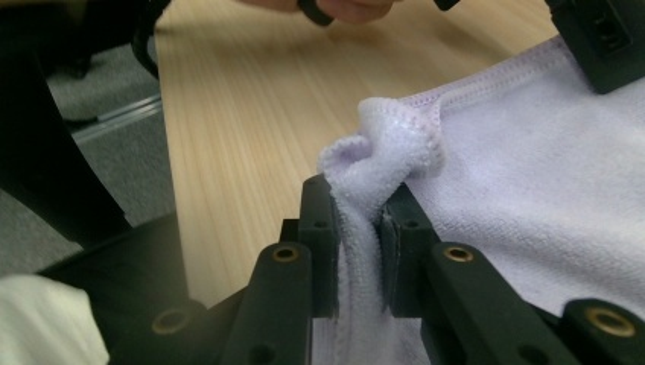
camera-nearest of the towel at [534, 199] and the point at [266, 157] ... The towel at [534, 199].
range to the point at [341, 189] ... 3.7in.
larger camera distance the point at [492, 140] or the point at [422, 78] ... The point at [422, 78].
the point at [55, 219] depth from viewpoint ... 12.2in.
direct distance the point at [440, 189]–the towel at [534, 199] ... 1.1in.
the point at [440, 189] distance from lens ... 4.3in.
Distance (the point at [266, 157], the point at [341, 189]) ... 3.0in.
